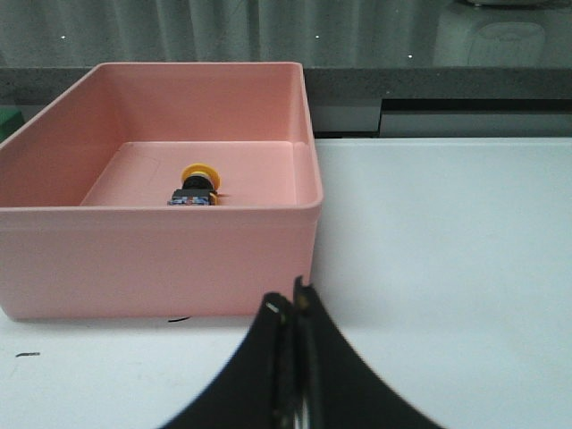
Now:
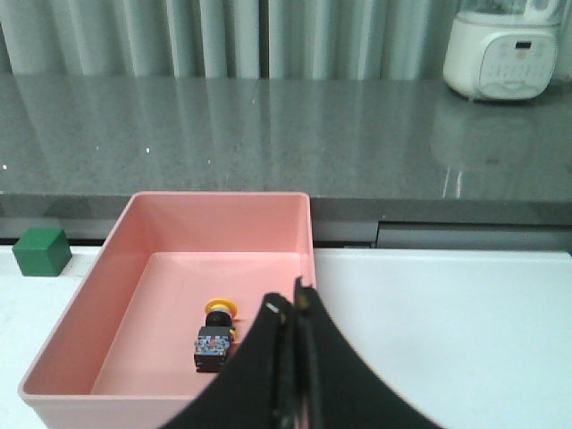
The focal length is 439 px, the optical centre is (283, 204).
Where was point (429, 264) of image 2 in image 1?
[439, 149]
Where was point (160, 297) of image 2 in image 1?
[131, 177]
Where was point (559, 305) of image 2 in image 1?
out of view
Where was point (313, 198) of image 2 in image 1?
[307, 70]
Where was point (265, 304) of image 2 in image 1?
on the gripper
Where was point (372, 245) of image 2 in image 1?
[374, 135]
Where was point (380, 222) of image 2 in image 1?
[383, 102]
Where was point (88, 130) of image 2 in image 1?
[54, 28]
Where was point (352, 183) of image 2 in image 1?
[351, 60]
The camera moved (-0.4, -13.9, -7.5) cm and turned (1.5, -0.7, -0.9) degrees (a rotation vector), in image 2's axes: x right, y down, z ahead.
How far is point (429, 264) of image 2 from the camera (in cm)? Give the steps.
Same point in image 1: (439, 149)
Lens distortion: small
Without the rotation = (439, 149) rotated by (-1.5, 0.7, 0.9) degrees = (445, 163)
Parallax in y = 163 - 264 = -101 px
Pixels from centre = 163 - 204 = -41 px
Depth = (focal length · move down - pixels from centre · move ahead) / parallax = (439 · (-13.9) - (-41) · (-7.5)) / (-101) = (-6102.1 - 307.5) / (-101) = -6409.6 / (-101) = 63.5 cm
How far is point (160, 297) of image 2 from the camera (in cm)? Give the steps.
Same point in image 1: (131, 177)
Lens distortion: small
Without the rotation = (131, 177) rotated by (-1.5, 0.7, 0.9) degrees = (138, 186)
Parallax in y = 186 - 297 = -111 px
Pixels from centre = 186 - 204 = -18 px
Depth = (focal length · move down - pixels from centre · move ahead) / parallax = (439 · (-13.9) - (-18) · (-7.5)) / (-111) = (-6102.1 - 135) / (-111) = -6237.1 / (-111) = 56.2 cm
